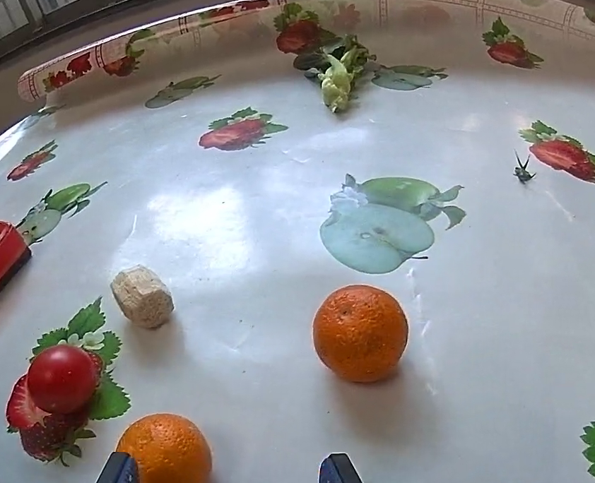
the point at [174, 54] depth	52.6 cm.
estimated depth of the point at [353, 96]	39.3 cm.
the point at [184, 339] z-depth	19.1 cm.
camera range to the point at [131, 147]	38.9 cm.
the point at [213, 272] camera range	22.5 cm.
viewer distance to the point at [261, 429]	15.1 cm.
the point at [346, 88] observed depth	37.2 cm.
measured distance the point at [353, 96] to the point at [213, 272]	24.8 cm.
